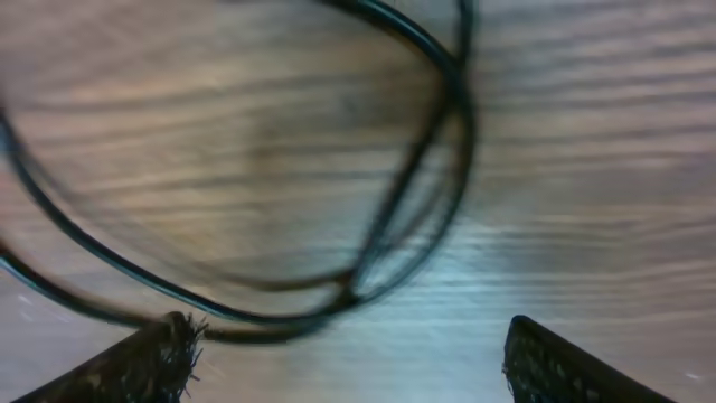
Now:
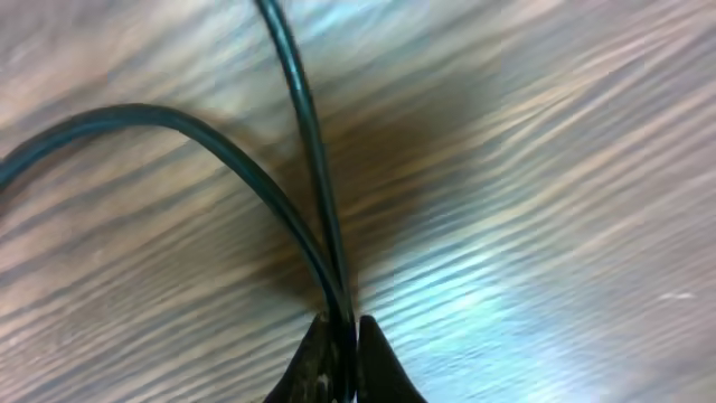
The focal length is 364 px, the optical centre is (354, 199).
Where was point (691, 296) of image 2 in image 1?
[699, 380]
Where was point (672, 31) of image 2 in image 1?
out of view
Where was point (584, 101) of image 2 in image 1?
[701, 223]
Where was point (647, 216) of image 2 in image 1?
[699, 316]
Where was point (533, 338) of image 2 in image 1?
hidden
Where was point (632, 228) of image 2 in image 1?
[683, 320]
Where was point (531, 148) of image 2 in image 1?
[642, 239]
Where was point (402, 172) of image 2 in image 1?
[541, 220]
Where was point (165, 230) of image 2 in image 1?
[353, 192]
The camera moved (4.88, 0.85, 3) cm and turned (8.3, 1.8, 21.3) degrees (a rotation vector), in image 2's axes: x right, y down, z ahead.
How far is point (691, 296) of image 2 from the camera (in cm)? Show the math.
Match in image 1: (699, 380)
Lens distortion: small
Without the rotation = (699, 380) rotated by (-8.3, -1.8, -21.3) degrees = (749, 297)
Shift in x = 749 - 691 = 58 px
Pixels from centre = 749 - 354 = 395 px
Depth = (focal length · move right - pixels from centre · move ahead) / shift = (364 · 4.88 - 395 · 3) / 58 = (1776.32 - 1185) / 58 = 591.32 / 58 = 10.2 cm
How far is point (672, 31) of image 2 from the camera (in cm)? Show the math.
Match in image 1: out of view, so can't triangulate
Estimated depth ≈ 8.7 cm
